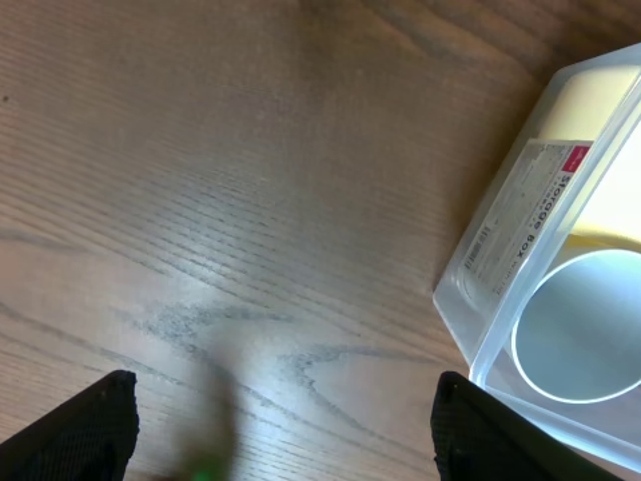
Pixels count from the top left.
Operator: What horizontal-and-vertical displacement aligns the gripper with the container at pixel (x=638, y=429)? Roughly is fine.
Robot: The horizontal and vertical correction to target the container at pixel (x=638, y=429) is 26 cm to the right and 19 cm down.
Operator: Quick one: fingertip distance to the printed label? Roughly is fine.
Robot: The printed label lies roughly 17 cm from the fingertips.
Operator: How far does the hand have to reach forward to get level with the container at pixel (x=638, y=429)? Roughly is fine.
Robot: Counting only the direction the gripper points, the container at pixel (x=638, y=429) is ahead of the jaw tips by 15 cm.
